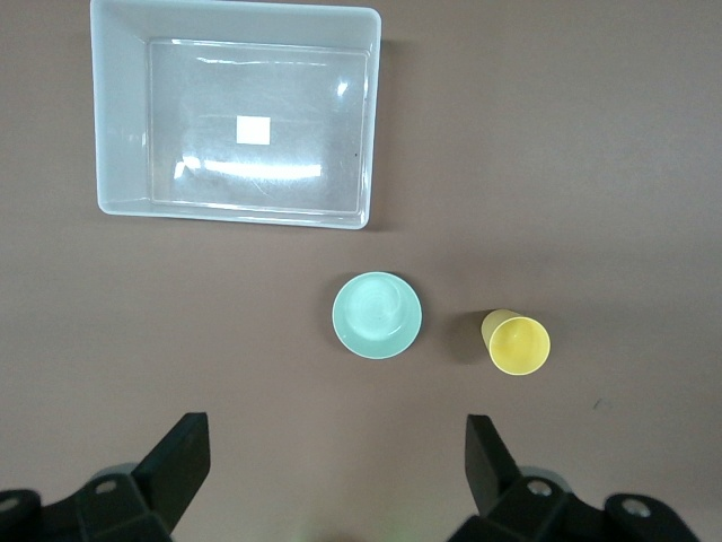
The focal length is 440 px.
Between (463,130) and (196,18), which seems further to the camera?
(463,130)

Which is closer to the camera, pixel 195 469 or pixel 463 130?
pixel 195 469

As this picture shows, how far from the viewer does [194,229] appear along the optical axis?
0.614 metres

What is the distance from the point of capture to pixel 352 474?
2.215ft

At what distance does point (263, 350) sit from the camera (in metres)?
0.643

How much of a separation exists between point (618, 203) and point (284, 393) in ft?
1.800

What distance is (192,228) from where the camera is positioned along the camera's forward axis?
0.613m

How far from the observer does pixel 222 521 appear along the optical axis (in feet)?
2.267

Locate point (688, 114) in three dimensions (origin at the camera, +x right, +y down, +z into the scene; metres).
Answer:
(0.435, -0.216, 0.581)

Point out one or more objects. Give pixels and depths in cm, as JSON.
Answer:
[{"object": "mint-green bowl", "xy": [377, 315], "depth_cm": 63.3}, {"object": "yellow cup", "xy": [518, 343], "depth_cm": 60.8}]

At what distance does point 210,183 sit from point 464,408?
49.1cm

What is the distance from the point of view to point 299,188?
604 mm

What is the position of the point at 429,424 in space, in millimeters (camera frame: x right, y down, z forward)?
(98, 224, 660)

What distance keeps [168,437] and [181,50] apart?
59.3 centimetres

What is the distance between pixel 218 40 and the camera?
56.8 cm

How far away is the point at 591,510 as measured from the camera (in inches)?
4.10

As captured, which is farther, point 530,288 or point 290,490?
point 290,490

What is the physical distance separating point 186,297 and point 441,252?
37.1 cm
